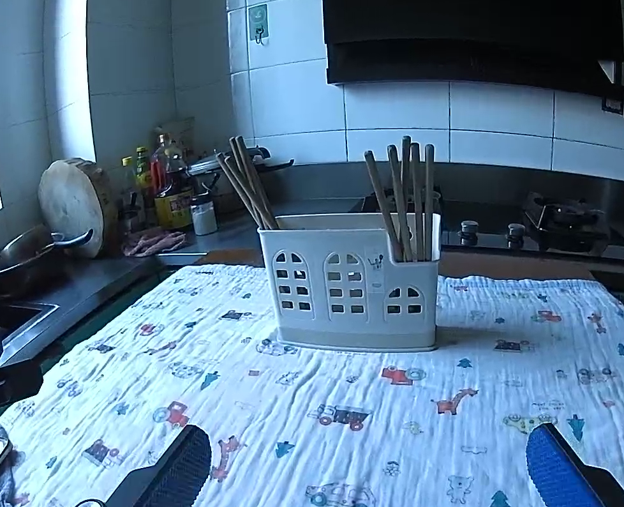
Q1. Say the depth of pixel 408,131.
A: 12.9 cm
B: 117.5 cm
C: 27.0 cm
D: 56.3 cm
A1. B: 117.5 cm

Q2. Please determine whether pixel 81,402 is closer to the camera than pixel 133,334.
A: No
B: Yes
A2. B: Yes

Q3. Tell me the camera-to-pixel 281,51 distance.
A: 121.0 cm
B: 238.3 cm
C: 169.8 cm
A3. A: 121.0 cm

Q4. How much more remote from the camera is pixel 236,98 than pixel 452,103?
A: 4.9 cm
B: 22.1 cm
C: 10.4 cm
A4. B: 22.1 cm

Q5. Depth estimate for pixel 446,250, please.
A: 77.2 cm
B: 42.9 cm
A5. A: 77.2 cm

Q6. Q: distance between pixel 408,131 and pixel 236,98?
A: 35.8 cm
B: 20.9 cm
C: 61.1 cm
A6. C: 61.1 cm

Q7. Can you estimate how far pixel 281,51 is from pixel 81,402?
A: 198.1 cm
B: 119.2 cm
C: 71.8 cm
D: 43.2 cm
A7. B: 119.2 cm

